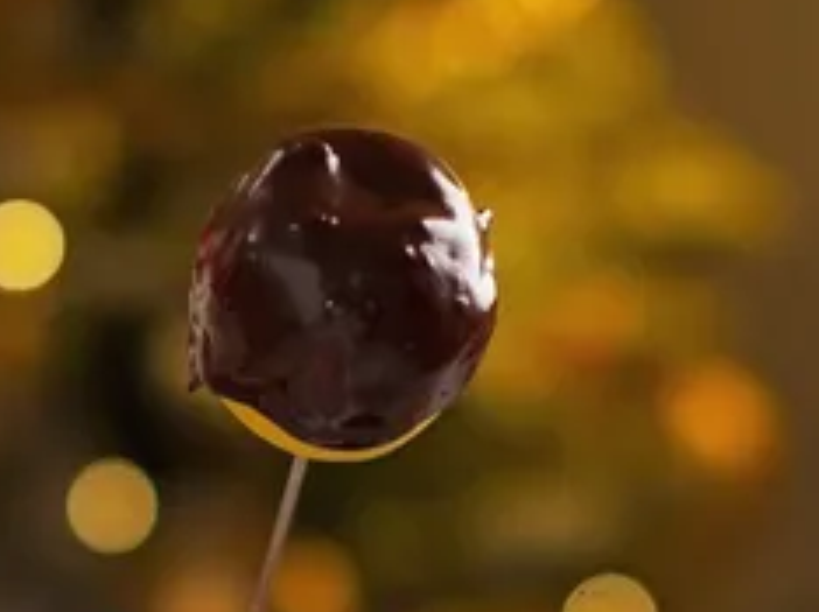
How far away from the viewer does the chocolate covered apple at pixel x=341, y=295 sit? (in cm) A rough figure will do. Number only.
112
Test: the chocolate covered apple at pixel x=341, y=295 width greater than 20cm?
No.
